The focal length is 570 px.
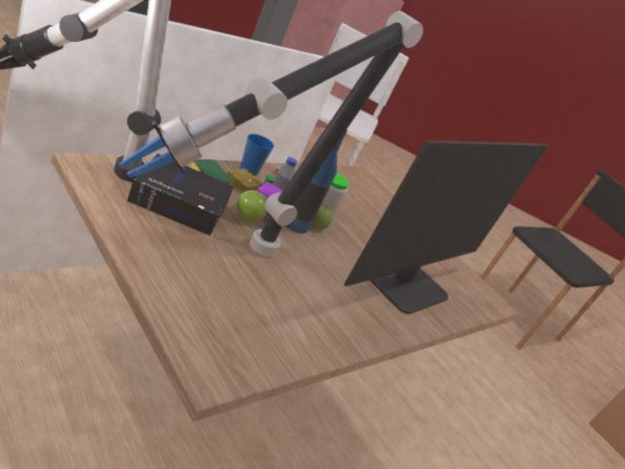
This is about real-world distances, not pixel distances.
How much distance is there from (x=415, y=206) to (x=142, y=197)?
61.5 centimetres

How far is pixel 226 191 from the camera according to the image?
4.644 feet

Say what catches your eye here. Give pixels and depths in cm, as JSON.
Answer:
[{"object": "monitor", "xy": [440, 215], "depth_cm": 135.1}, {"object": "cup", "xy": [256, 152], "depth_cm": 161.9}, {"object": "bottle", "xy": [285, 173], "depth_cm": 157.6}, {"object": "box", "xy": [182, 195], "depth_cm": 131.8}]

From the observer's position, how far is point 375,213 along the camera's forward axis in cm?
180.6

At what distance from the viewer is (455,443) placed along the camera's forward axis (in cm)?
210.6

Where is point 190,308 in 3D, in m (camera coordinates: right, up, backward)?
(-0.236, -0.144, -1.124)

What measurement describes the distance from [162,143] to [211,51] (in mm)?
912

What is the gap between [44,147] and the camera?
1.700m

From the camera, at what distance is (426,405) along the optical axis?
7.241 feet

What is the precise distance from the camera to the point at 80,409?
5.313 feet

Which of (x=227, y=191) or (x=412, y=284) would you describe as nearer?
(x=227, y=191)

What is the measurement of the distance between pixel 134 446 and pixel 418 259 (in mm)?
932

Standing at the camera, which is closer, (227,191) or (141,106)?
(141,106)

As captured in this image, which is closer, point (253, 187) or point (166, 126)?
point (166, 126)

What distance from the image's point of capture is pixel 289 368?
1.098 metres

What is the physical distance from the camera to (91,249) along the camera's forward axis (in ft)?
6.724

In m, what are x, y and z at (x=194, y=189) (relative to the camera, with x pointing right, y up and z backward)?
(-0.278, 0.107, -1.364)

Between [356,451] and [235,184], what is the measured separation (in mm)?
979
